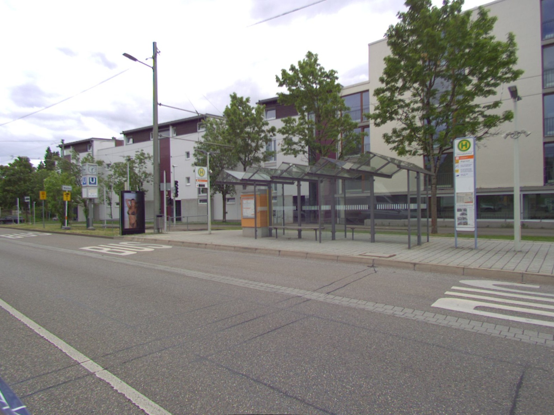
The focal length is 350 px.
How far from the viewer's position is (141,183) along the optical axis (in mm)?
37861

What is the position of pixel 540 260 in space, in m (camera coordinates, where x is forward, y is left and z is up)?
(7.87, -5.82, -1.15)

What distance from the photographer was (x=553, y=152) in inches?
789

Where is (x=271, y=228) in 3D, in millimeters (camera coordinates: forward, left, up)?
(14204, 213, -845)

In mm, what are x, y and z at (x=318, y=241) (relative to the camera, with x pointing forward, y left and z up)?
(12437, -1470, -1202)

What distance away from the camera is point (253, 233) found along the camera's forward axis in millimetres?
14571

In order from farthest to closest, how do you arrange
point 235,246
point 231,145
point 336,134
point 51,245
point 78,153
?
point 78,153 → point 231,145 → point 336,134 → point 51,245 → point 235,246

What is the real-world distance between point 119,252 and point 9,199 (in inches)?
2037

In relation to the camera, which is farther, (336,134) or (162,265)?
(336,134)

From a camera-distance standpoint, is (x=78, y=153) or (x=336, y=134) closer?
(x=336, y=134)

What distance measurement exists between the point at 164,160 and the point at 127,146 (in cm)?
699

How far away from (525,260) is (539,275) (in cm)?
138

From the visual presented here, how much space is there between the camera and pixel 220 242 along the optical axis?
1310 centimetres

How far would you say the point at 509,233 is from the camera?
56.8 ft

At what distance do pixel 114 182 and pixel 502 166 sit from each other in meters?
34.9

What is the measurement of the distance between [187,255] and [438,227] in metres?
16.5

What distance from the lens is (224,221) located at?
106ft

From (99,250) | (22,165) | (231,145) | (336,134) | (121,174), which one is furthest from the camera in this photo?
(22,165)

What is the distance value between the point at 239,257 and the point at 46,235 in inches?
725

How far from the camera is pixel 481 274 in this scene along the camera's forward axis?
23.6 ft

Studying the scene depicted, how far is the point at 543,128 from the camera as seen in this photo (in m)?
20.2

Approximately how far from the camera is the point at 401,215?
2405 centimetres
